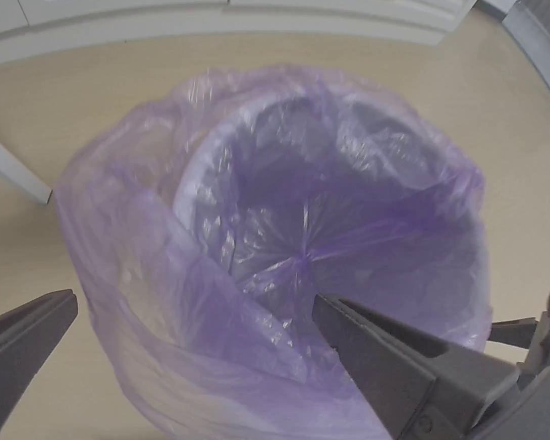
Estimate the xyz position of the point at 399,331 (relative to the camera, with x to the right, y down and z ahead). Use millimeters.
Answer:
(37, 32, 75)

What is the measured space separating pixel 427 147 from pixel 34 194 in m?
0.446

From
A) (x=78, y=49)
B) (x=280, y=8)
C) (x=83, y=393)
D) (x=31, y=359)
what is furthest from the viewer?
(x=280, y=8)

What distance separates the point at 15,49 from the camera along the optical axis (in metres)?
0.278

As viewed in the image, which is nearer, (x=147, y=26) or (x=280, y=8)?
(x=147, y=26)

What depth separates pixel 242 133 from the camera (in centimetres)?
15.8

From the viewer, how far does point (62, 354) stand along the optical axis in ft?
0.835

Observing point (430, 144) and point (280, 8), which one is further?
point (280, 8)

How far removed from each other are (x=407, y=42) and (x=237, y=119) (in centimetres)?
88.6

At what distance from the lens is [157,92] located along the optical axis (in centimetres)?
39.5

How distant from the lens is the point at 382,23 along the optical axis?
605 millimetres

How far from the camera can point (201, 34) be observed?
46.5 cm

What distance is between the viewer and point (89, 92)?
0.350 meters

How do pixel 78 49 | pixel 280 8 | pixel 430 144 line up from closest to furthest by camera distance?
pixel 430 144 → pixel 78 49 → pixel 280 8

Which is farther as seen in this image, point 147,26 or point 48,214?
point 147,26

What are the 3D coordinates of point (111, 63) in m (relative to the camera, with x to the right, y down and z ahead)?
(-0.307, -0.303, 0.379)

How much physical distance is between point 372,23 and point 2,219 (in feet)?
3.061

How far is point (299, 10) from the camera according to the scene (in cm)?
49.1

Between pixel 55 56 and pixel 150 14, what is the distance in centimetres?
22.6

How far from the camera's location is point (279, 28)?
528mm

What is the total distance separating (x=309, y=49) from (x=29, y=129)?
624mm

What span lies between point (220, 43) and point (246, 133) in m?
0.457

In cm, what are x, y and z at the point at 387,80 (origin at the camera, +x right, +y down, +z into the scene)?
(30.1, -33.0, 60.3)
